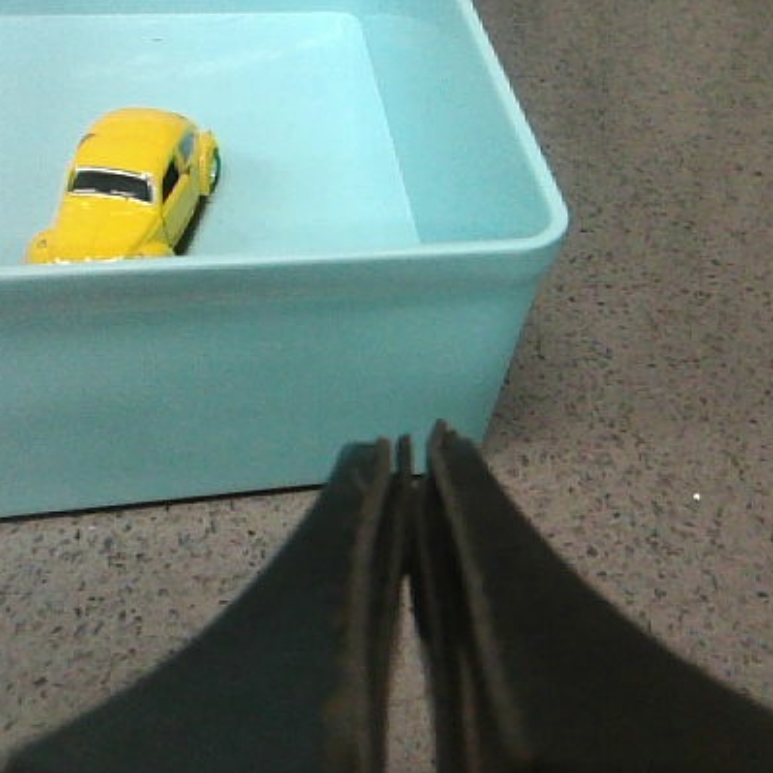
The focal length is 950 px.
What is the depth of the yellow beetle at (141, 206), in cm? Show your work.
Actual size ≈ 4.5 cm
Edges: (68, 170), (186, 228)
Size in the image = √((186 − 68)² + (228 − 170)²) = 131 px
Distance = focal length × actual size ÷ size in the image = 950 × 4.5 ÷ 131 = 32.6 cm
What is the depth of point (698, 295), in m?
0.366
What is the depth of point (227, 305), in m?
0.219
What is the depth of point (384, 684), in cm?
9.8
